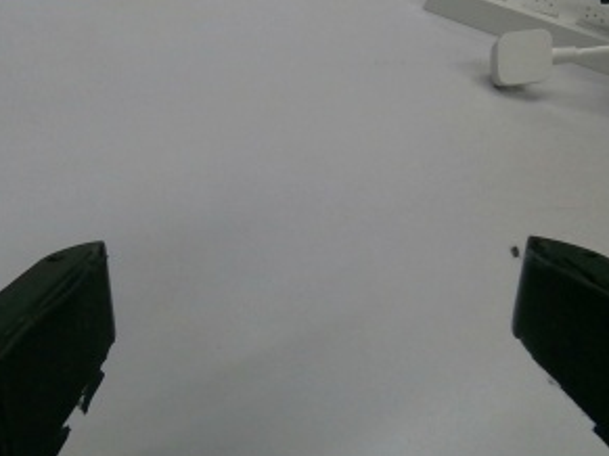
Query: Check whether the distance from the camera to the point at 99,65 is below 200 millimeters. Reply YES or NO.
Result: NO
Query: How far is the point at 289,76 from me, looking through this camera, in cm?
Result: Somewhere near 30.5 centimeters.
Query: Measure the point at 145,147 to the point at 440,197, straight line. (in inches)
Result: About 6.2 inches.
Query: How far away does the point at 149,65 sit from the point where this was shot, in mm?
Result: The depth is 283 millimeters.
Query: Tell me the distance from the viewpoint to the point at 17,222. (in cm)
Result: Looks like 18.3 centimeters.
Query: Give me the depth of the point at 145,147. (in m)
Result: Roughly 0.230 meters from the viewpoint.
